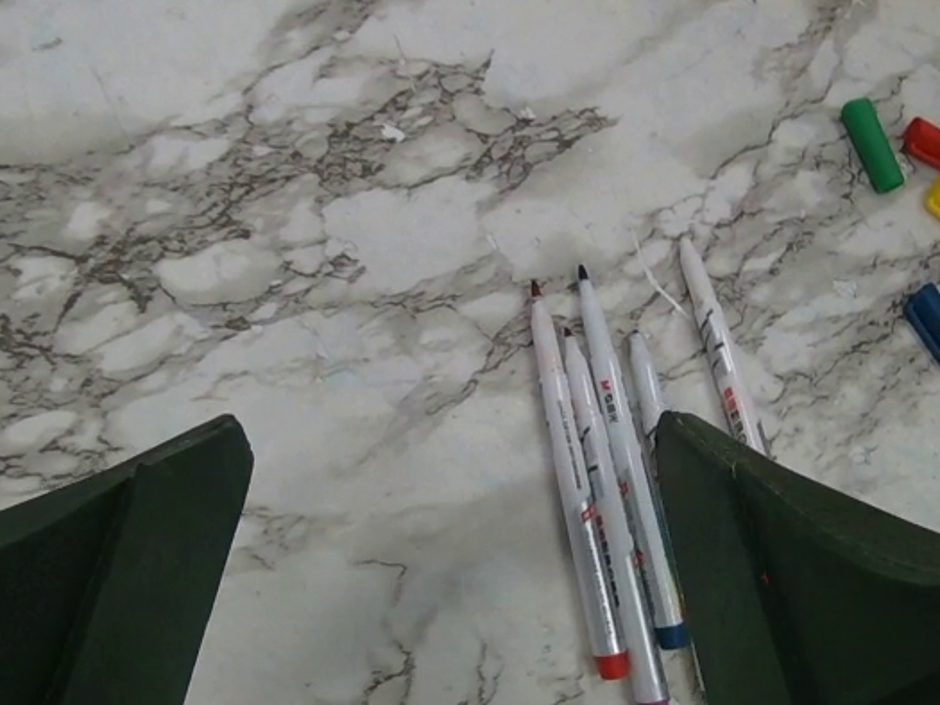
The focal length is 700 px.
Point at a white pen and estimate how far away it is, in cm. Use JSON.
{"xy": [588, 546], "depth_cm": 23.5}
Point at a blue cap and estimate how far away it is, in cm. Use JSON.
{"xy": [926, 310], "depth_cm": 27.9}
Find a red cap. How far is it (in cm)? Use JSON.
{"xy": [930, 144], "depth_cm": 30.4}
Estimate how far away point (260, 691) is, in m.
0.208
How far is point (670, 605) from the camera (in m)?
0.228
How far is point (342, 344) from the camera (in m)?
0.241
